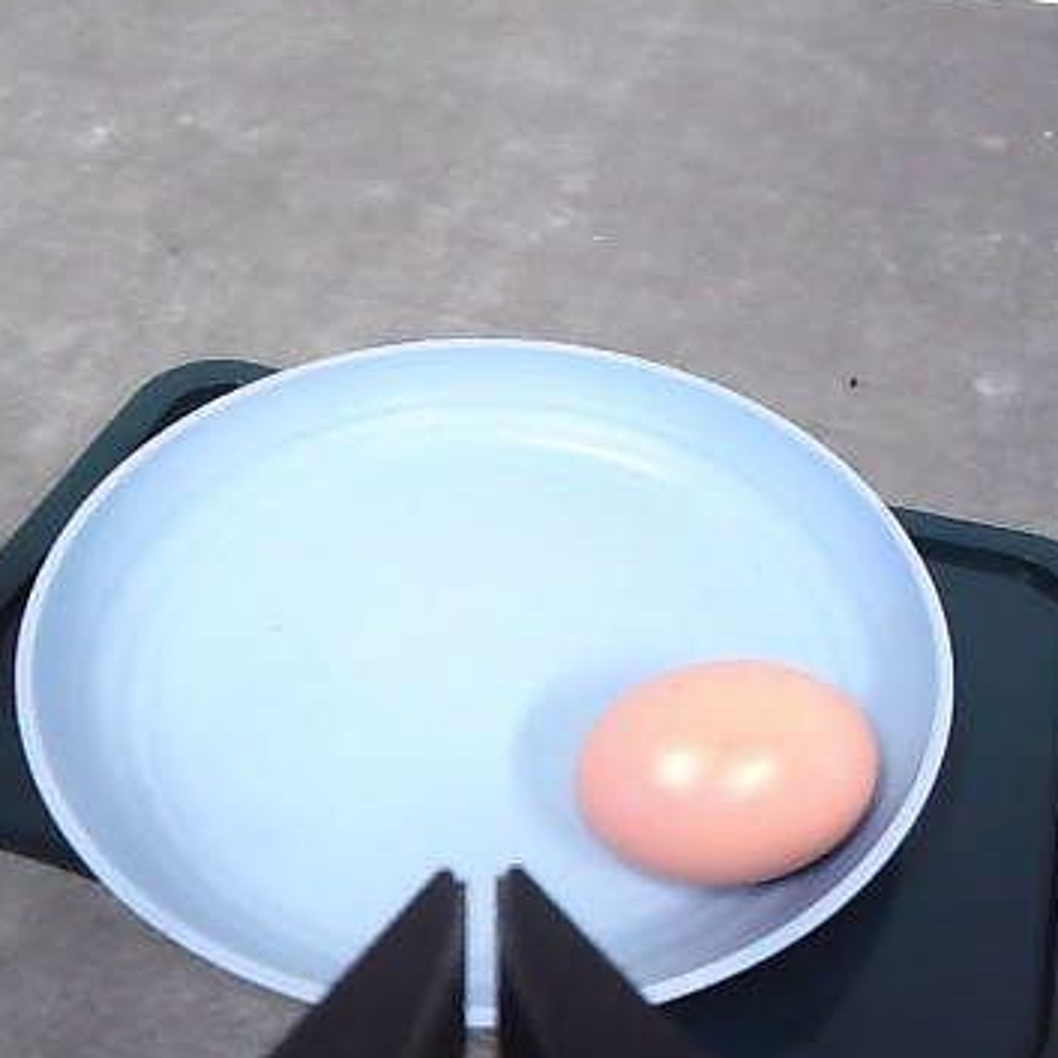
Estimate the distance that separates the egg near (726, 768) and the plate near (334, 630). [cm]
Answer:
10.8 cm
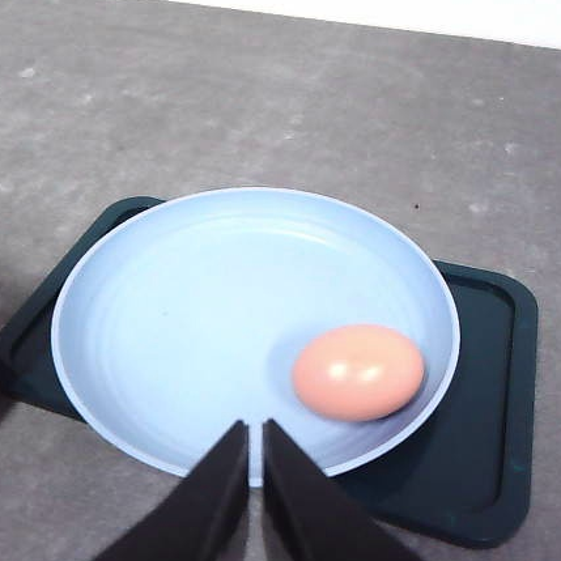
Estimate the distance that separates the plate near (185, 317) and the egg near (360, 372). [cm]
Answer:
10.8 cm
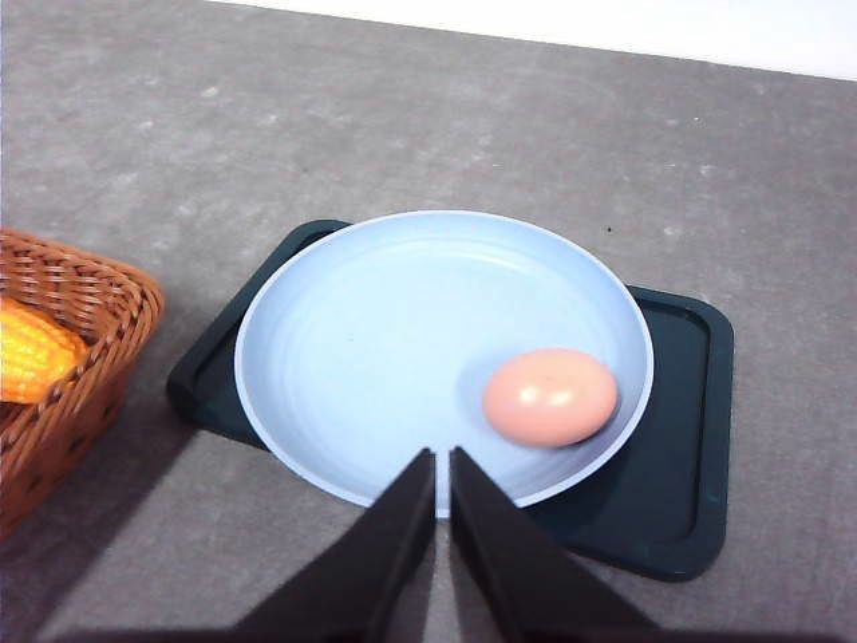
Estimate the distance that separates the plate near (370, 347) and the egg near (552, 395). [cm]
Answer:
10.7 cm
